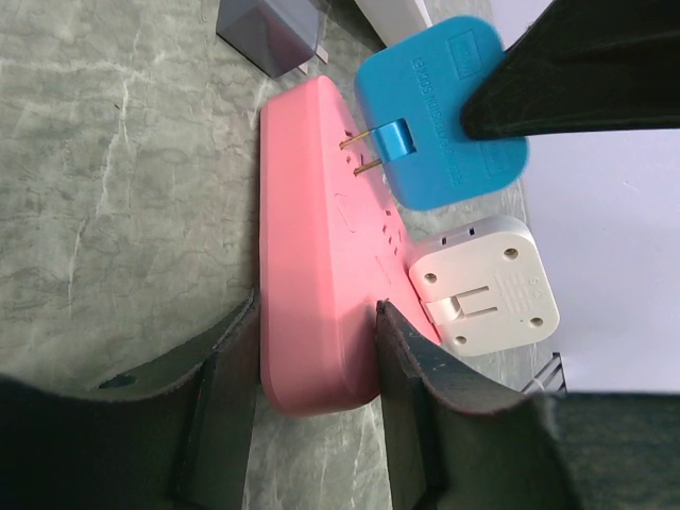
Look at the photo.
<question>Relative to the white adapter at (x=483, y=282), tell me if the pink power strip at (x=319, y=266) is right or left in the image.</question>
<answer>left</answer>
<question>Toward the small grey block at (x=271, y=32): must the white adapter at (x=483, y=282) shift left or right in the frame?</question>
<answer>left</answer>
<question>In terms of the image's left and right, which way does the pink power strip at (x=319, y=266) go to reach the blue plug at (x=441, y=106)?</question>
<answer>right</answer>
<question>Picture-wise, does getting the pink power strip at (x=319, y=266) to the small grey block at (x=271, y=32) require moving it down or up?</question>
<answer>up</answer>
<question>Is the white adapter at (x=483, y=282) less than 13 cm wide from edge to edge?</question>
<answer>yes</answer>
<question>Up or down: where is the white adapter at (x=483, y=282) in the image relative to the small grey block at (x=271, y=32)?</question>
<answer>down</answer>
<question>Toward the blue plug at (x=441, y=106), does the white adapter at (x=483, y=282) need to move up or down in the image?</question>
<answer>up</answer>
